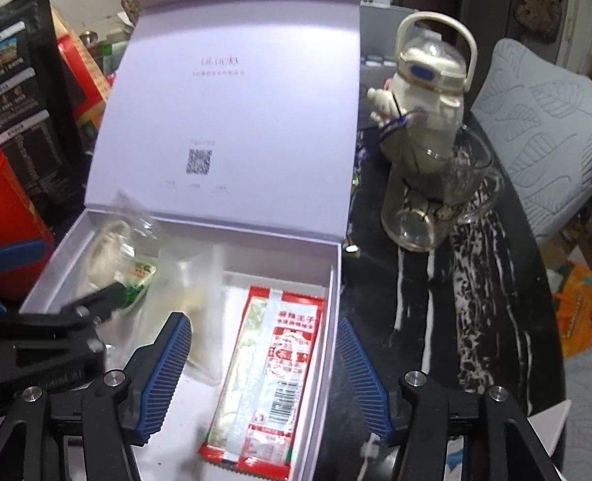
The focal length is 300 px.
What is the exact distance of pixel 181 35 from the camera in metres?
0.214

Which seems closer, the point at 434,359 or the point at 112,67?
the point at 434,359

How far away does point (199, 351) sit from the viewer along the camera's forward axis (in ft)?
0.661

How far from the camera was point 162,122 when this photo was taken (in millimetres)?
213

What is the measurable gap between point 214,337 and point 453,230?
0.263 m

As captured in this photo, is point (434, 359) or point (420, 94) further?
point (420, 94)

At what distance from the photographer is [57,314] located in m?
0.106

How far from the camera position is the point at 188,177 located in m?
0.210

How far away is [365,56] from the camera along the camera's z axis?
407 mm

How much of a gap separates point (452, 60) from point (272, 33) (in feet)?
0.640

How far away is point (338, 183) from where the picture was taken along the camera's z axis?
0.666 feet

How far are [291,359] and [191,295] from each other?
0.094 meters

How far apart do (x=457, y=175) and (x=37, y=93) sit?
376 mm

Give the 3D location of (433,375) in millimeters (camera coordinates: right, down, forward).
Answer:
(108, 103, 199)

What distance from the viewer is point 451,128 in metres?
0.281

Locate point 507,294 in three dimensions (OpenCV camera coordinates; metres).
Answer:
(0.216, 0.053, 0.247)

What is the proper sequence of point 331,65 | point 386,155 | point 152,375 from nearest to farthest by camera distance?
point 152,375, point 331,65, point 386,155
